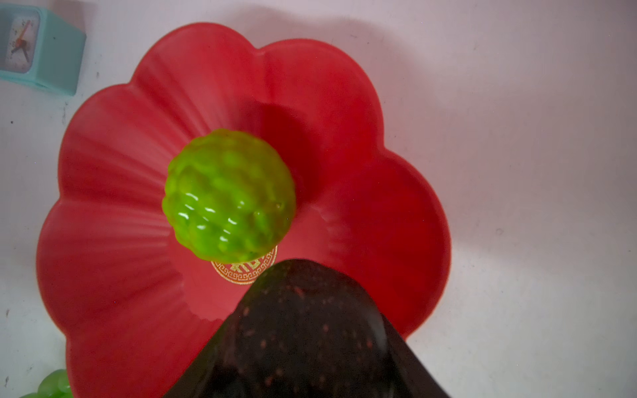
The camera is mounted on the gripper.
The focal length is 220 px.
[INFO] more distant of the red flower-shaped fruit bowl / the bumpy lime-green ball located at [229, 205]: the red flower-shaped fruit bowl
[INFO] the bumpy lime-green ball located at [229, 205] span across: 0.071 m
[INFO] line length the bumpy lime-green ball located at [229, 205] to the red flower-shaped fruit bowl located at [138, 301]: 0.138 m
